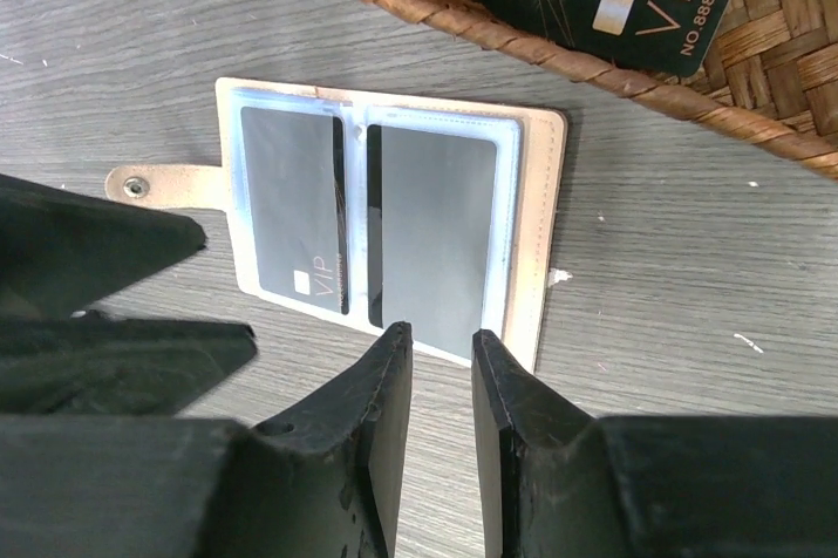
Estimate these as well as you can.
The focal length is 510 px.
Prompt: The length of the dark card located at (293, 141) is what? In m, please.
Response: 0.084m

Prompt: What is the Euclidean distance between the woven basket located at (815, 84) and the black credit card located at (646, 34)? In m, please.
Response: 0.046m

